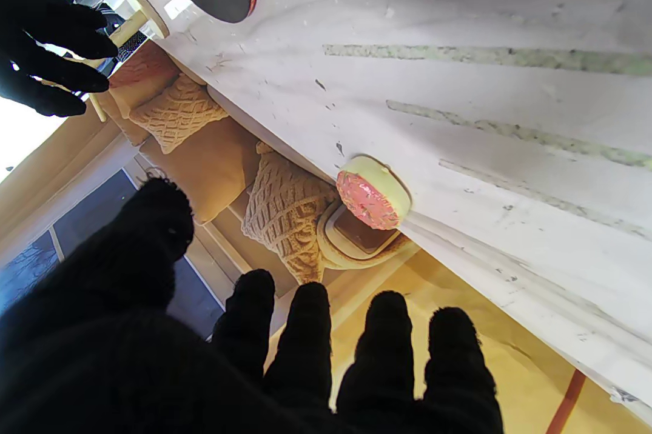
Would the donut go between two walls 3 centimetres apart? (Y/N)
N
